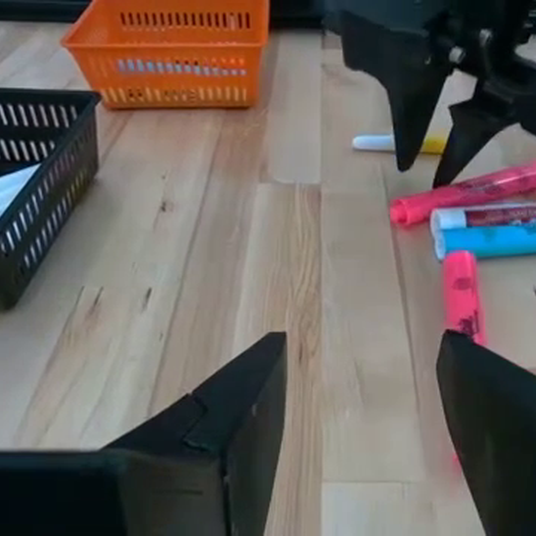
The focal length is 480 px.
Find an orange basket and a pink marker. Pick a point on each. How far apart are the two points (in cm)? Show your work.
Orange basket: pixel (167, 52), depth ≈ 36.0 cm
Pink marker: pixel (515, 180), depth ≈ 31.8 cm
Difference in the image plane ≈ 26.6 cm
Depth difference = 36.0 − 31.8 = 4.2 cm
Straight-line distance = √(difference in the image plane² + depth difference²) = √(26.6² + 4.2²) = 26.9 cm
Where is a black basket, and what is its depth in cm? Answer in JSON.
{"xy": [18, 127], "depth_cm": 31.6}
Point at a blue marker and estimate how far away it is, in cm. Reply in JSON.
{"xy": [505, 240], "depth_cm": 27.7}
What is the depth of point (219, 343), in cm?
23.9
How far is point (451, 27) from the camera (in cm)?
22.4
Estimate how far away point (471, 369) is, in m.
0.087
